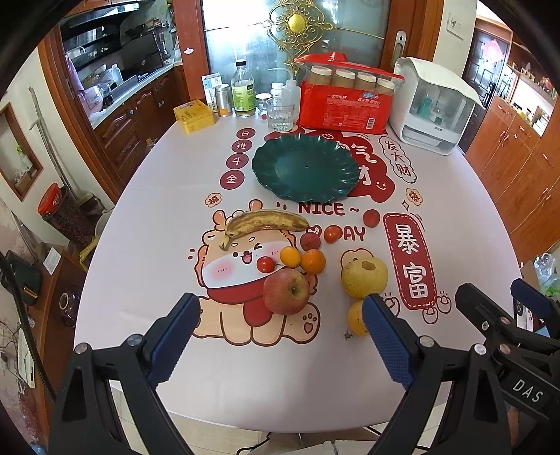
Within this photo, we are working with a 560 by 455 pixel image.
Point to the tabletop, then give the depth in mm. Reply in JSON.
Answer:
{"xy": [139, 245], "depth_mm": 373}

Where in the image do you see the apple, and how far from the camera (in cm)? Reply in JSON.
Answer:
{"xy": [286, 291], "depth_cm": 27.6}

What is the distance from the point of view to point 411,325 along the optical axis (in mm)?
293

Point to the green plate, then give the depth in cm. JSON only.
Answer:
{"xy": [303, 168], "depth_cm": 47.3}

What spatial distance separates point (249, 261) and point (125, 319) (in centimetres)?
25.7

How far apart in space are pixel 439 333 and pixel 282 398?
29.2 cm

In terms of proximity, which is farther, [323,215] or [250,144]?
[250,144]

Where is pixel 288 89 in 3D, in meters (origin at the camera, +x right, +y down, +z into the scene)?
(0.031, -0.450, 0.544)

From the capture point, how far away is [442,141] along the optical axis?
1.729 ft

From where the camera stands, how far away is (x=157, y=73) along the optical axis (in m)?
1.230

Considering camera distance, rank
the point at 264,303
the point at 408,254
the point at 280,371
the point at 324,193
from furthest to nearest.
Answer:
1. the point at 324,193
2. the point at 408,254
3. the point at 264,303
4. the point at 280,371

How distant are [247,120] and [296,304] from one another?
0.591 m

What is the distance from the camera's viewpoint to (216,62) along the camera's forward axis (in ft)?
1.779

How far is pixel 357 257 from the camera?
36.3 cm

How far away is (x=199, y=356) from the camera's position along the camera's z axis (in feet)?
0.896

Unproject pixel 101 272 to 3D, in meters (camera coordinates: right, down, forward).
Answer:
(-0.375, 0.074, 0.338)

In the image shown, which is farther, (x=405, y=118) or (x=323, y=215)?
(x=405, y=118)

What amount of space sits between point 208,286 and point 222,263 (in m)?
0.046

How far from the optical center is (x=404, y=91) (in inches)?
17.94

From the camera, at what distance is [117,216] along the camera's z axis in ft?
1.361
